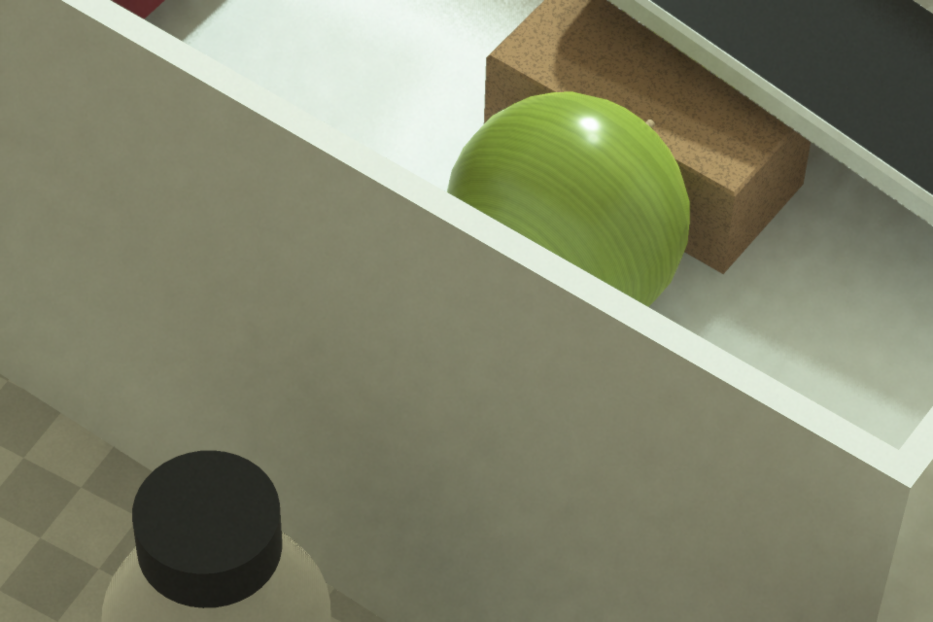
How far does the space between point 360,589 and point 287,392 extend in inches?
2.77

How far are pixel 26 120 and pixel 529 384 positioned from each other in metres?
0.141

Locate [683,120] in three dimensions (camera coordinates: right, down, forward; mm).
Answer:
(59, -51, 762)

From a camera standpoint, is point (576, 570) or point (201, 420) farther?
point (201, 420)

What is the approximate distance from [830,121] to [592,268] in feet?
0.278

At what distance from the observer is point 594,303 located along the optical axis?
556mm

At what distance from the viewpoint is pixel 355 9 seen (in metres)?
0.832

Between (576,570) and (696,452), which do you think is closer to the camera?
(696,452)

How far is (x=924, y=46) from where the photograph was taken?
0.785 metres

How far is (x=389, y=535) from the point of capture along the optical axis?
0.675 meters

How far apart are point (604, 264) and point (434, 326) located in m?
0.122

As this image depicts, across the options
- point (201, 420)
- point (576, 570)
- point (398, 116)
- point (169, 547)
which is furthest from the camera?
point (398, 116)

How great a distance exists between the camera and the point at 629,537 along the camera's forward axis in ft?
1.990

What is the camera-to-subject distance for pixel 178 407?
2.296ft

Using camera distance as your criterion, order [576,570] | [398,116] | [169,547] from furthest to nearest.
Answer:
[398,116] → [576,570] → [169,547]

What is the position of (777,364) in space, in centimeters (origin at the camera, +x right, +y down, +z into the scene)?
(8.3, 1.4, 75.5)

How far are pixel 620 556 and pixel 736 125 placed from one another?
0.183m

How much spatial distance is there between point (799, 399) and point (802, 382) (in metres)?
0.211

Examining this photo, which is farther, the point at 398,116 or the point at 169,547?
the point at 398,116

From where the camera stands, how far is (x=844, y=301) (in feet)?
2.522

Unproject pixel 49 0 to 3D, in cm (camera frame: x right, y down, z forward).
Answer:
(-9.0, -6.7, 60.6)

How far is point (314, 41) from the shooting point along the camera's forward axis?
824 mm

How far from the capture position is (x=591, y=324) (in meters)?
0.560
